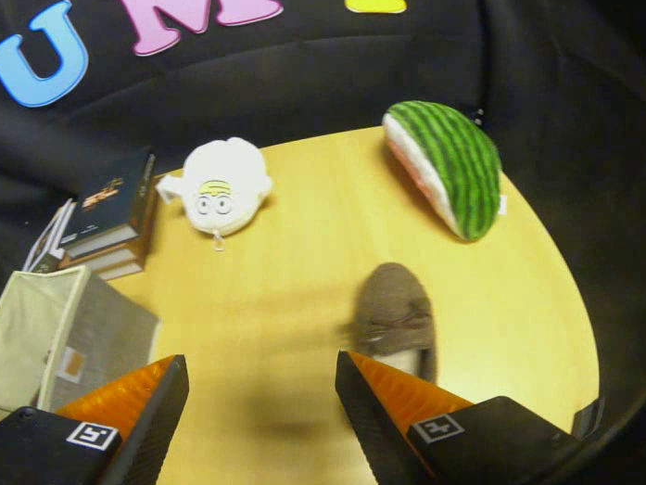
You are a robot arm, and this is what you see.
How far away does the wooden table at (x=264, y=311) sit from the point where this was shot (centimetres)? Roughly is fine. 40 centimetres
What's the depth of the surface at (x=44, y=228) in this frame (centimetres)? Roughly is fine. 76 centimetres
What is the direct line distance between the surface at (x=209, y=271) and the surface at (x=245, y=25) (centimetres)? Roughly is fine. 62 centimetres
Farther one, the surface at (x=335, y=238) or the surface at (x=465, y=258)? The surface at (x=335, y=238)
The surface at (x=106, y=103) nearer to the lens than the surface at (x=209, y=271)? No
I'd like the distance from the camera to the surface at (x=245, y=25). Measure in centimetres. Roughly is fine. 50 centimetres
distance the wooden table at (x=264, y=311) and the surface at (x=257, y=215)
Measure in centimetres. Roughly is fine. 21 centimetres
